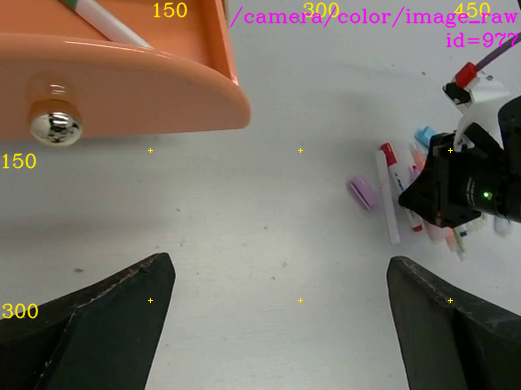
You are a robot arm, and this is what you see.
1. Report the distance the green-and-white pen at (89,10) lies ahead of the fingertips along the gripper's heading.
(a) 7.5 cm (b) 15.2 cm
b
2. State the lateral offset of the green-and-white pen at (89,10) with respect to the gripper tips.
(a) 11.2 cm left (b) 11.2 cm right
a
